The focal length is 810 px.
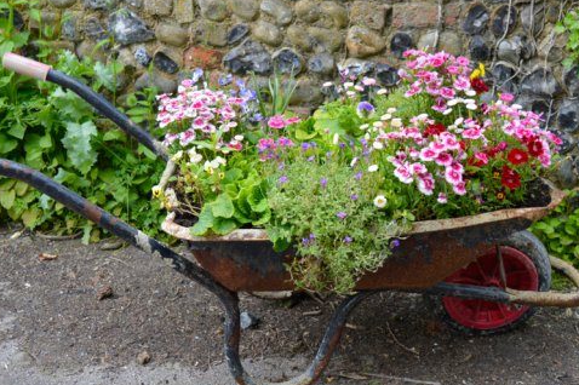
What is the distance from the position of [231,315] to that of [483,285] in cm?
103

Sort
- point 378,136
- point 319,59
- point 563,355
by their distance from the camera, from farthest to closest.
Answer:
point 319,59
point 563,355
point 378,136

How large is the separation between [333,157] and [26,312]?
5.51ft

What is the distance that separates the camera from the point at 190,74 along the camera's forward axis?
413 cm

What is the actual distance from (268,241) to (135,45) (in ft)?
6.42

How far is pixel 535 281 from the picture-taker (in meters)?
3.12

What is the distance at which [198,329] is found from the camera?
342 cm

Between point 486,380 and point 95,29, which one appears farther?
point 95,29

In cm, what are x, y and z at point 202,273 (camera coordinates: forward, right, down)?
(271, -29, 27)

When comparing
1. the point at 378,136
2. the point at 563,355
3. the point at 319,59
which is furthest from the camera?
the point at 319,59

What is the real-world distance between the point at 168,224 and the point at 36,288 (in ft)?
4.70

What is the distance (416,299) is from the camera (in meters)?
3.58

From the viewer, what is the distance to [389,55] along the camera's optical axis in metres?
3.85

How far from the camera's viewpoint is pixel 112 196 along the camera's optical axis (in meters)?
4.19

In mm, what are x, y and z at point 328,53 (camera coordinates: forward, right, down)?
(3936, 193, -678)

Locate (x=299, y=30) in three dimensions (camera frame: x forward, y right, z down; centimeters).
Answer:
(393, 5, -79)

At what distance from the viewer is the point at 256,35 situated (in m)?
3.99

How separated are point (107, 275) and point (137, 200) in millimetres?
441

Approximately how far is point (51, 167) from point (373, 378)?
2015mm

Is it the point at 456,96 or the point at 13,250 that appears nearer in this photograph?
the point at 456,96

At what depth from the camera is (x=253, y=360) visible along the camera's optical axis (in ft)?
10.6

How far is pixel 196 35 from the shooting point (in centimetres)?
407

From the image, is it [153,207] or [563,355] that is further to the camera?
[153,207]
